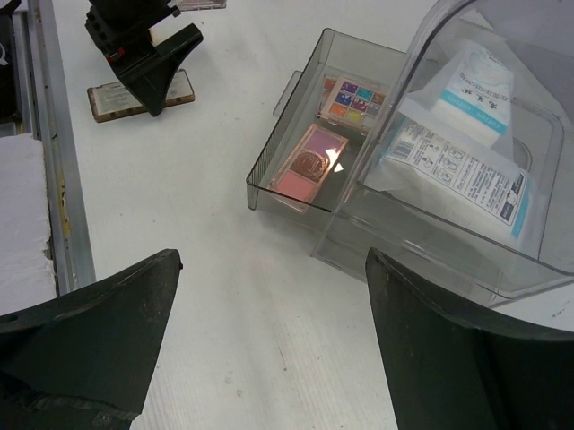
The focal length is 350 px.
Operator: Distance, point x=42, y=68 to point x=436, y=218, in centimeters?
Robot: 55.1 centimetres
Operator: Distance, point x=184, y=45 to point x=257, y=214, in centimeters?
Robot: 20.1 centimetres
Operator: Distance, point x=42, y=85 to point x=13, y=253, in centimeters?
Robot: 25.2 centimetres
